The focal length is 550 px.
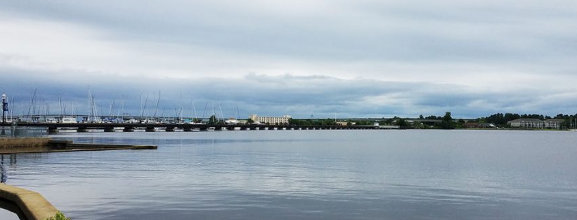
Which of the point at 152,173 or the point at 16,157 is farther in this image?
the point at 16,157

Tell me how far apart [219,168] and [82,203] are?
2150 cm

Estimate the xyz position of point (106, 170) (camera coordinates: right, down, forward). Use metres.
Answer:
(-13.21, 4.39, 40.67)

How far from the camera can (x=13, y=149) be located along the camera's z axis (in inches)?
2438

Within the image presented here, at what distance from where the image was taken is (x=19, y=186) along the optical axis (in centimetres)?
2922

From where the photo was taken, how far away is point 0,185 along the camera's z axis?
2388 cm

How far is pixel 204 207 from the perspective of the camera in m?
23.3

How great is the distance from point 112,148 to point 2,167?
1197 inches

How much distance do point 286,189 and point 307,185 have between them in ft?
8.29

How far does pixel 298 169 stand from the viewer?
44.6 metres

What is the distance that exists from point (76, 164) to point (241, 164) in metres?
13.6

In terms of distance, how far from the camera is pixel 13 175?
34.8m

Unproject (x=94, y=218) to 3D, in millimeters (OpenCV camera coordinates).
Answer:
(-6997, 3905, 20173)

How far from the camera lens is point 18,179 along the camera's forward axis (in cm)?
3289

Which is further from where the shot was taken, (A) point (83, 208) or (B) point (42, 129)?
(B) point (42, 129)

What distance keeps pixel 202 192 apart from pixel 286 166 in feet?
63.7

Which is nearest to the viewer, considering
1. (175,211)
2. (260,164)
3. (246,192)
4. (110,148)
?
(175,211)

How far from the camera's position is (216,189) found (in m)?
30.0

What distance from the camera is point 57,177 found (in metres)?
34.3

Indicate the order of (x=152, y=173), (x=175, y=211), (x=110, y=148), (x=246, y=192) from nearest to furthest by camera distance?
(x=175, y=211), (x=246, y=192), (x=152, y=173), (x=110, y=148)

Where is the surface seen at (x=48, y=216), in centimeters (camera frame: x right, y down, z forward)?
(-693, 308, 1614)

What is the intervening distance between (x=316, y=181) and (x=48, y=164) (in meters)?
23.0
